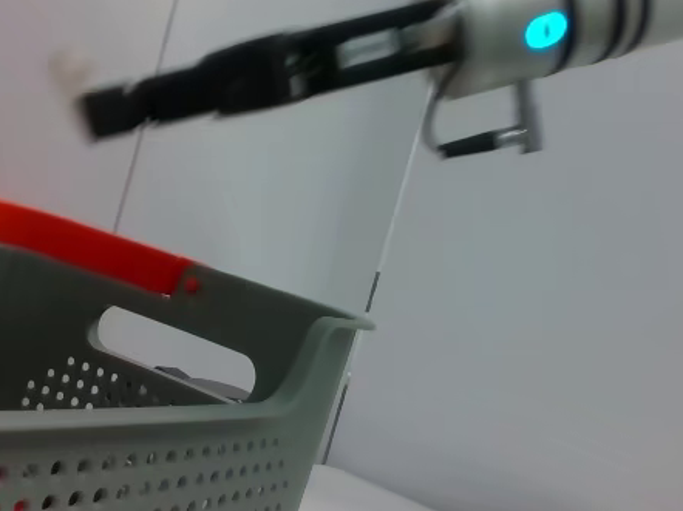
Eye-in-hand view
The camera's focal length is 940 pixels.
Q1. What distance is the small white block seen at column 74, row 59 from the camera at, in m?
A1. 0.563 meters

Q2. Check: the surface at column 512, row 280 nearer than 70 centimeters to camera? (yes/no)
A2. No

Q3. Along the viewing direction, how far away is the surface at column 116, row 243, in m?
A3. 0.526 meters

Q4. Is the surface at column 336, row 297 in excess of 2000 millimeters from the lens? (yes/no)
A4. No

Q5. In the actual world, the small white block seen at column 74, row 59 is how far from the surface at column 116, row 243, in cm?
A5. 12.0 centimeters

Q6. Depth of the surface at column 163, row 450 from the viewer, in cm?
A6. 30.8 centimeters

